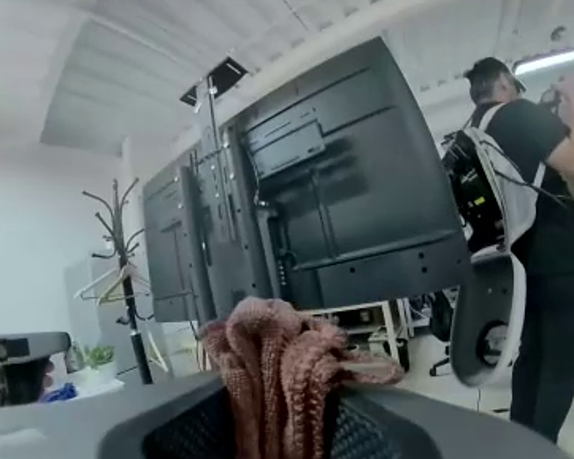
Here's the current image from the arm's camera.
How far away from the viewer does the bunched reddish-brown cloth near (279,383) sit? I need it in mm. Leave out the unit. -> 81
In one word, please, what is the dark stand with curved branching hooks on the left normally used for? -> Hanging
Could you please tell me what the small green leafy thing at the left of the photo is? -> A potted plant
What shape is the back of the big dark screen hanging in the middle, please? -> Rectangular
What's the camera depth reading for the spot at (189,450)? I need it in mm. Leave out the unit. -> 56
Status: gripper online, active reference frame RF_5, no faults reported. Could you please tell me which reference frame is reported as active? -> The active reference frame is RF_5.
